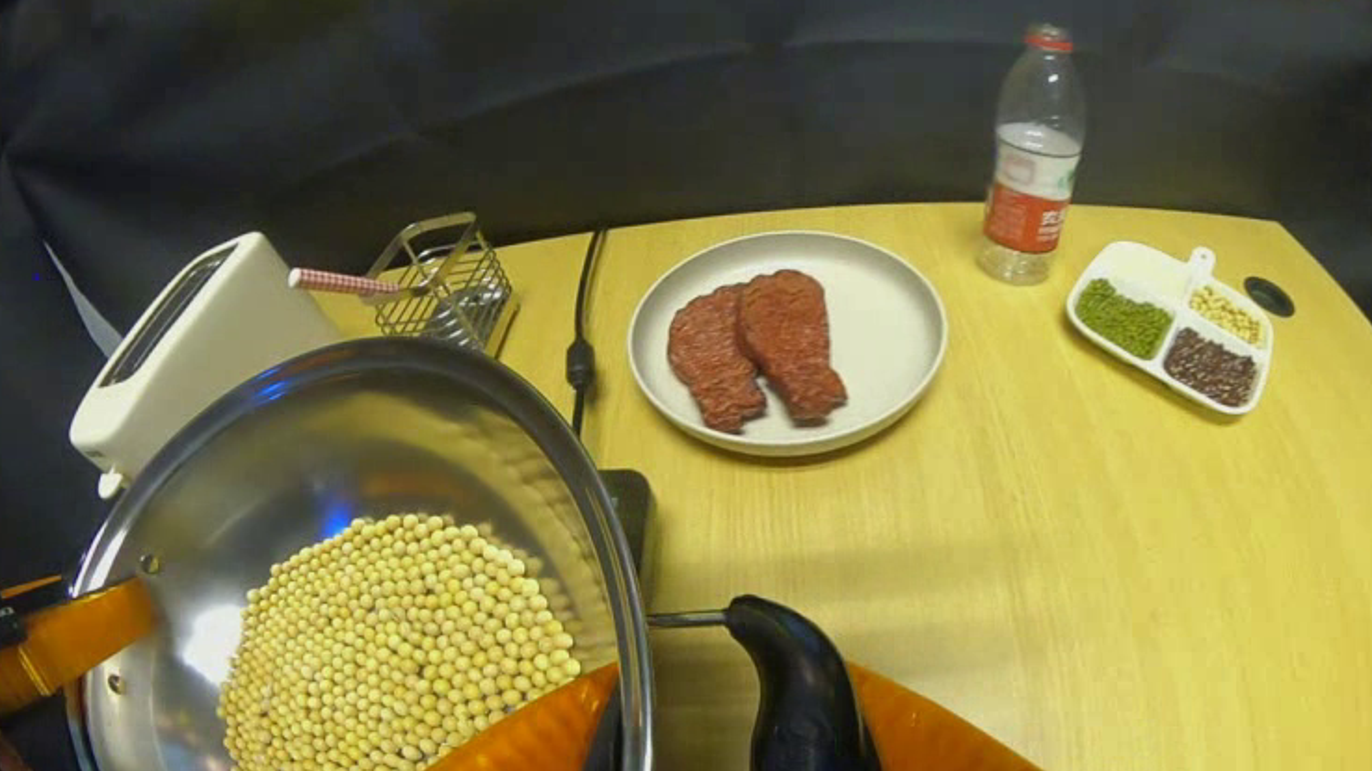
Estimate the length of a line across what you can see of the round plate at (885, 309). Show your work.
True size ≈ 20.6 cm
Edges: (629, 343), (945, 343)
Apparent size = 945 − 629 = 316 px
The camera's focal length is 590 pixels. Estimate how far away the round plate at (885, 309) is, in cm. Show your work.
Depth = focal length × true size ÷ apparent size = 590 × 20.6 ÷ 316 = 38.5 cm
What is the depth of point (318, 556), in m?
0.210
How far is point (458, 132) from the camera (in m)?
0.416
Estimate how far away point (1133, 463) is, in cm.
29.2
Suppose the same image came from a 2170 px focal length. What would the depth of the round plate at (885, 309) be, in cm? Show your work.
Depth = focal length × true size ÷ apparent size = 2170 × 20.6 ÷ 316 = 141.5 cm
